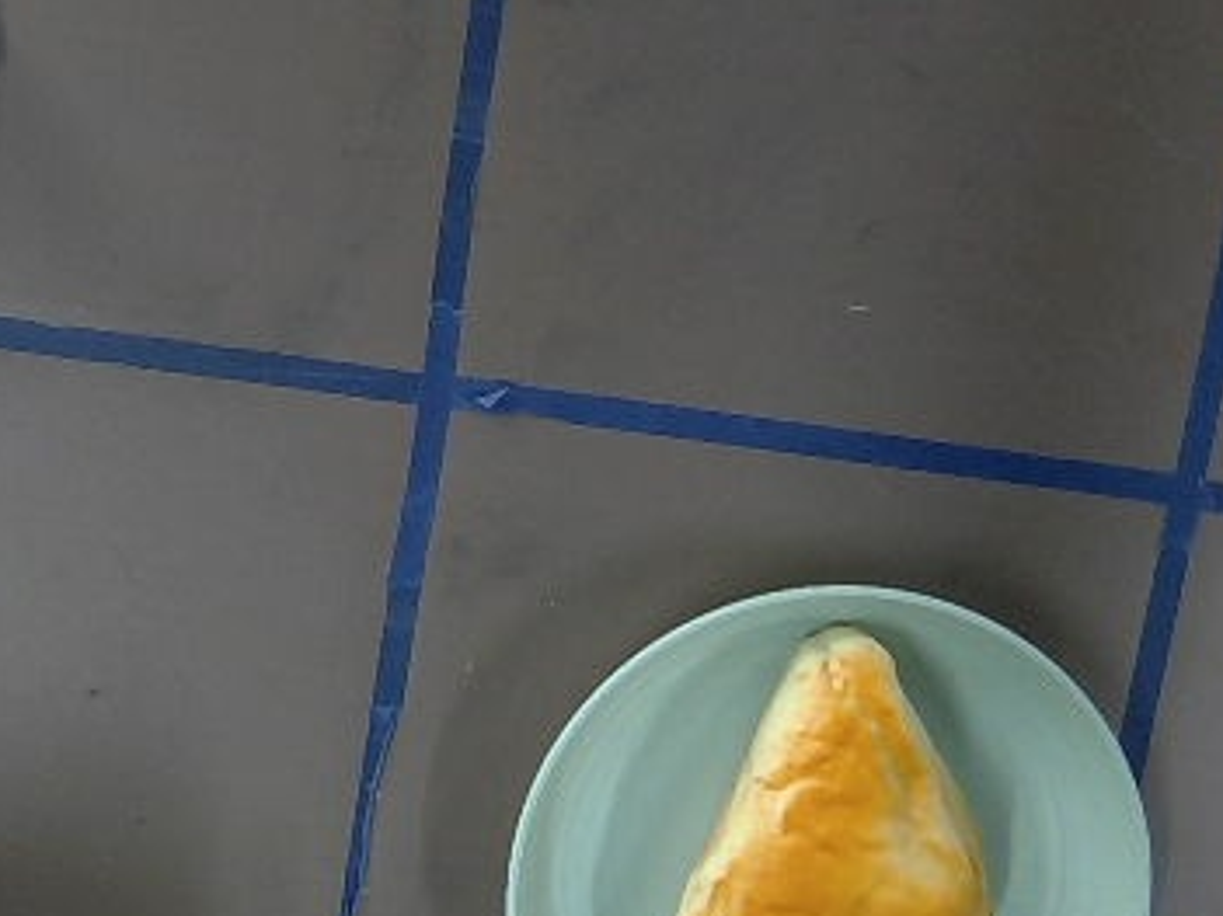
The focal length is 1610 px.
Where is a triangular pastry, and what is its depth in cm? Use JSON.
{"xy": [837, 893], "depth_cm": 46.7}
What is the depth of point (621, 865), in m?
0.508
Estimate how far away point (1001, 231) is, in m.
0.490
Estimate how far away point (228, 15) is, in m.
0.480
